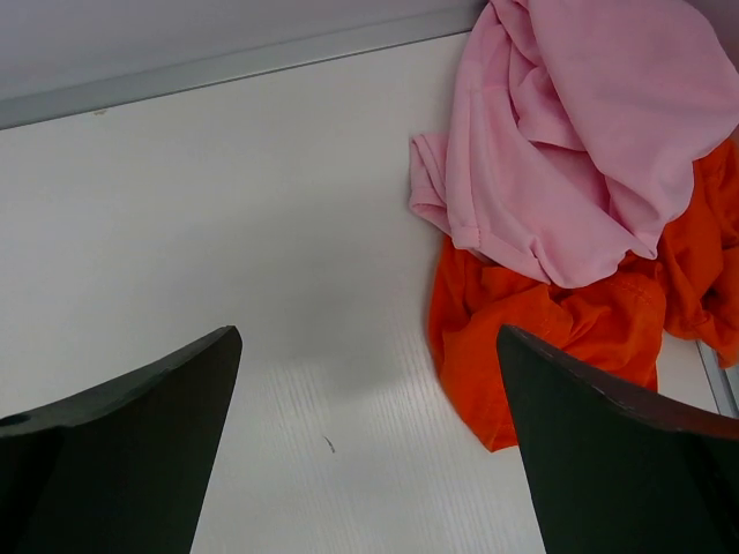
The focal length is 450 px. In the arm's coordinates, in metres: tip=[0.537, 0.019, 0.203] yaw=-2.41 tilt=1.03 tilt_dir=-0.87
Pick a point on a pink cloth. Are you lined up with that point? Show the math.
Pink cloth: pixel (591, 103)
Where the gripper would land if lowered vertically: (357, 343)
Error right in the image ≈ 0.146 m
Error up in the image ≈ 0.150 m
Image right, in the arm's axes = (cos(yaw), sin(yaw)) = (cos(-2.41), sin(-2.41)) = (-0.744, -0.668)
Image up, in the arm's axes = (-sin(yaw), cos(yaw)) = (0.668, -0.744)
Move = error right * image right + error up * image up = 0.146 * (-0.744, -0.668) + 0.150 * (0.668, -0.744) = (-0.008, -0.209) m
Goal = tip + move = (0.537, 0.019) + (-0.008, -0.209) = (0.529, -0.190) m
Distance to move = sqrt((-0.008)^2 + (-0.209)^2) = 0.209 m
Lined up (within 0.02 m)? 0.209 >= 0.02, so no
